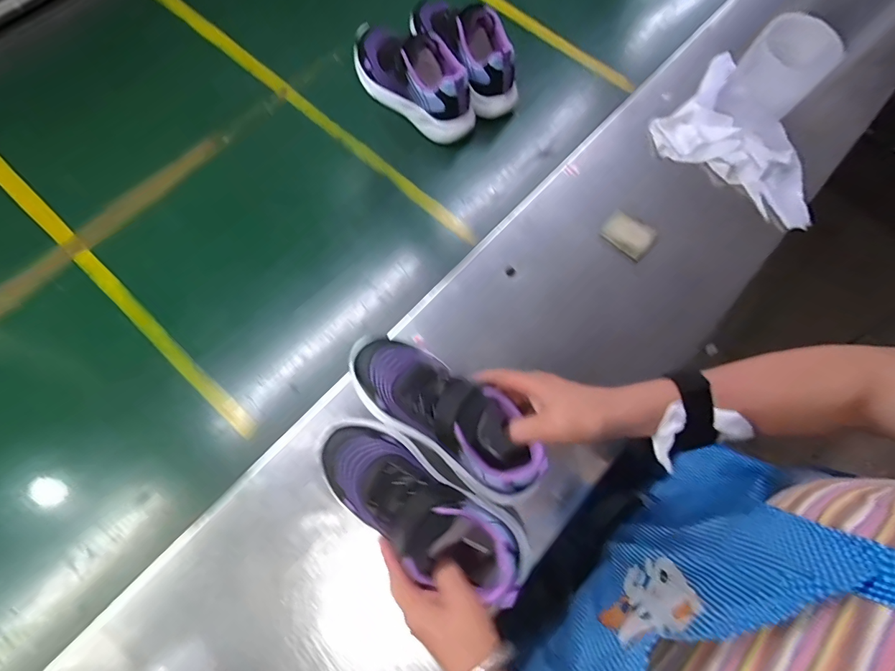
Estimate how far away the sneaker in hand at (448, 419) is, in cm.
40.0
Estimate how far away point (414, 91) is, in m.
0.543
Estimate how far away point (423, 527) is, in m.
0.333
